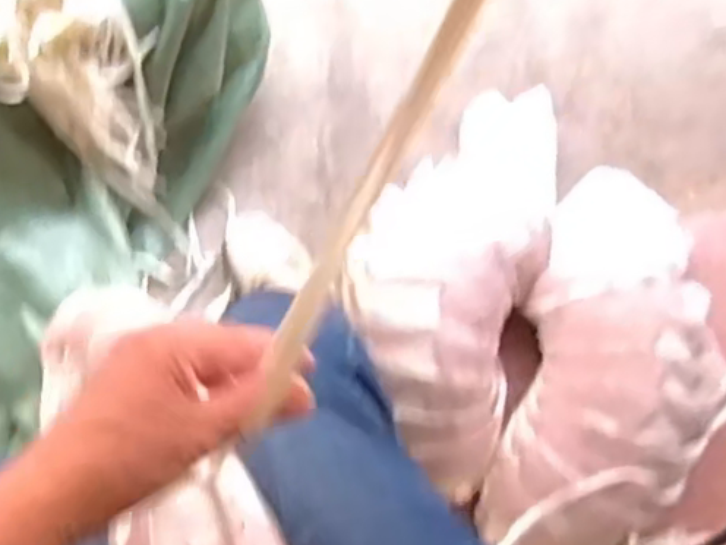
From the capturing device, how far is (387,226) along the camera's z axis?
1.019 meters

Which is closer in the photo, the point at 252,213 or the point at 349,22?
the point at 252,213

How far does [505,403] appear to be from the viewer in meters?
1.003

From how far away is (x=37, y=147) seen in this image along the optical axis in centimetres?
91.0

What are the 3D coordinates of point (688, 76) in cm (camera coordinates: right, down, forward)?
(43.8, -26.9, 130.3)

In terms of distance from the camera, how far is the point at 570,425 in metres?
0.897

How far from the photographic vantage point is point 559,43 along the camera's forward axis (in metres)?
1.299

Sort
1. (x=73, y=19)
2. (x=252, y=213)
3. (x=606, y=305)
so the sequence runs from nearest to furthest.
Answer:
(x=73, y=19), (x=606, y=305), (x=252, y=213)

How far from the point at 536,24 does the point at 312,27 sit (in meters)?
0.314

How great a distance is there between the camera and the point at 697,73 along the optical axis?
4.277 ft

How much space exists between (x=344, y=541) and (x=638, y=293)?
0.519 m

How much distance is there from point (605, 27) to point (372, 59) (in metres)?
0.327

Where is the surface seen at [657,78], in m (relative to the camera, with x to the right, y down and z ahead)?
(0.398, -0.268, 1.302)

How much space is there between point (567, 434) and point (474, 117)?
1.324ft

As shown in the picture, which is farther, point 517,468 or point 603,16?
point 603,16

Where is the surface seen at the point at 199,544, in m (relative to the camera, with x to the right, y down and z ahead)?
(-0.092, 0.152, 0.494)

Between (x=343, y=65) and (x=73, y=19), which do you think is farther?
(x=343, y=65)

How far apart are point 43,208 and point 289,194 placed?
32.9 centimetres

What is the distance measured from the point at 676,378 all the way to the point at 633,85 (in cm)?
52.6

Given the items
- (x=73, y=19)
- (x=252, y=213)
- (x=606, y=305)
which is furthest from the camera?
(x=252, y=213)

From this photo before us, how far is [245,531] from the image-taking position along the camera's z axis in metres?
0.503

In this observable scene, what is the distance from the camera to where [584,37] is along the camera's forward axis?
51.32 inches

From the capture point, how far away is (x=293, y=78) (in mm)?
1228
